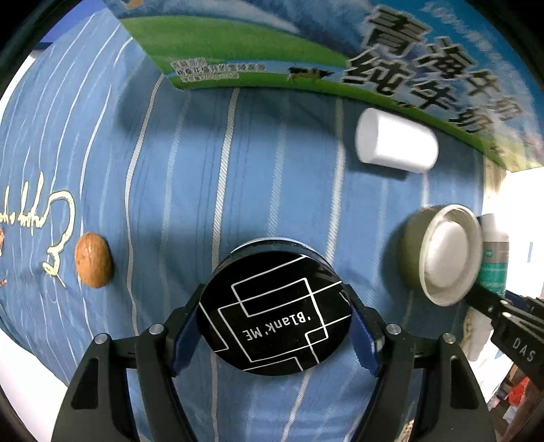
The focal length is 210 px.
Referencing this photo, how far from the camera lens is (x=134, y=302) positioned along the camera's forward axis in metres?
0.138

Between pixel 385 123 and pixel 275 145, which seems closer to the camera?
pixel 385 123

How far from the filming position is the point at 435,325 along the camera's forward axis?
13.8cm

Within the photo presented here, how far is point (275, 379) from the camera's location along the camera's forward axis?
14.4cm

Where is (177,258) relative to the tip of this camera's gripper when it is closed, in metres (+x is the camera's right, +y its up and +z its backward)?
(-0.066, 0.015, -0.003)

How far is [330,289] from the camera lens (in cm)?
8.5

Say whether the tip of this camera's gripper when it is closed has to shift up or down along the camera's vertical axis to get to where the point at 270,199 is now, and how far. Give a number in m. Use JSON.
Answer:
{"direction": "up", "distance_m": 0.054}

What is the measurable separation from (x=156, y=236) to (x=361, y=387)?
0.224m

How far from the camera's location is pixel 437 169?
125 mm

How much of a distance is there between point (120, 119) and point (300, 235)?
0.179 meters

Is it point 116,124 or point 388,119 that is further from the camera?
point 116,124

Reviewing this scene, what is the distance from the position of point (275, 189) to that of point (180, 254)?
7.8 centimetres

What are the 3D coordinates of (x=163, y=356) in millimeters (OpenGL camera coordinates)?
(-39, -45, -57)

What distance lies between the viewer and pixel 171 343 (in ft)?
0.202

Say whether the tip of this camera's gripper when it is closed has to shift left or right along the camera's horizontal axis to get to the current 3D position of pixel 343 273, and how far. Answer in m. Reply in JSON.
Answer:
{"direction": "right", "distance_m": 0.047}

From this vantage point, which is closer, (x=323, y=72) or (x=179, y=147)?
(x=323, y=72)

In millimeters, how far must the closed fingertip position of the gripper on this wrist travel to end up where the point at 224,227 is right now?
48

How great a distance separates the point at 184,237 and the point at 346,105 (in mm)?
146

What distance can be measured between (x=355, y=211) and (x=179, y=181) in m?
0.119

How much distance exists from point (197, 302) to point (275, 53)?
0.131 m

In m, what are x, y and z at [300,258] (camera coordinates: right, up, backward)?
(0.011, -0.012, -0.084)

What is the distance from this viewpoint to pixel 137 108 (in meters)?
0.125

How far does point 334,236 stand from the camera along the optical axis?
13.0 cm

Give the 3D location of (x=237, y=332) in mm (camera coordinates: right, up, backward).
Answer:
(-16, -47, -87)

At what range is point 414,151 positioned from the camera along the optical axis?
9.5cm
